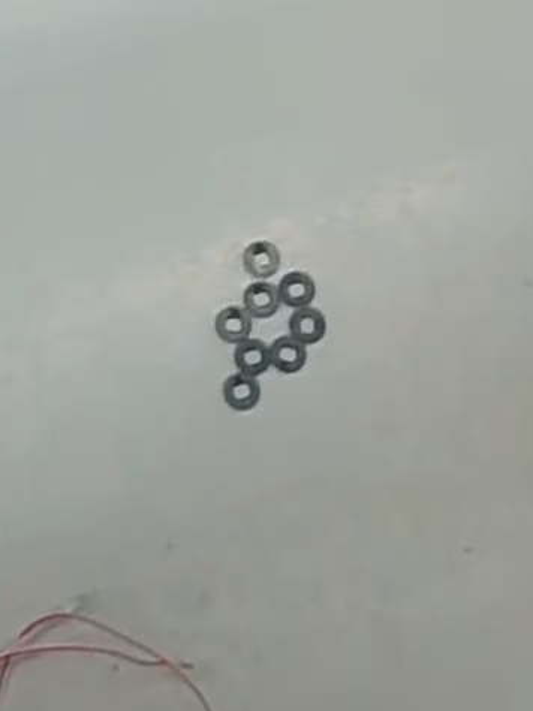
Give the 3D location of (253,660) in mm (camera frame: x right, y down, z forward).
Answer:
(-4, 80, 316)

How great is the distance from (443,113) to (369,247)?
49 mm

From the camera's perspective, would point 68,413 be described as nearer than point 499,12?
Yes

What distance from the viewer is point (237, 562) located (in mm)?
322

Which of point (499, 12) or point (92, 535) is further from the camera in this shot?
point (499, 12)

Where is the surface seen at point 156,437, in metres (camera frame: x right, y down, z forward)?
(-0.031, 0.023, 0.325)

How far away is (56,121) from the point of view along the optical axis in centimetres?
32.7

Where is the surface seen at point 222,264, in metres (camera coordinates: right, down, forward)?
(-0.013, -0.027, 0.331)

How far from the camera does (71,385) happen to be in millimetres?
324

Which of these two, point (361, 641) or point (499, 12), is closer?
point (361, 641)

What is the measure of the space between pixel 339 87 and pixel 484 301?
3.04 inches

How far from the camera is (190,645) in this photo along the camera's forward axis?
12.43 inches

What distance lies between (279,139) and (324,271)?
1.65 inches

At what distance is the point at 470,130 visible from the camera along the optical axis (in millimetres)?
346

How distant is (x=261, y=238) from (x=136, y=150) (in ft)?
0.15

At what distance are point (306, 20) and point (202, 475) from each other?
142 mm

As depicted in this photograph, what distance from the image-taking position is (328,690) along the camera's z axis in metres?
0.32

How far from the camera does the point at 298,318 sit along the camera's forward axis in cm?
33.3

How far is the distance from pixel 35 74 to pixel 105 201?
0.04 metres

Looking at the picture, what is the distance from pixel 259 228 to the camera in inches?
13.14

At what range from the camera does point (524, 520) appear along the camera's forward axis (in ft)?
1.09
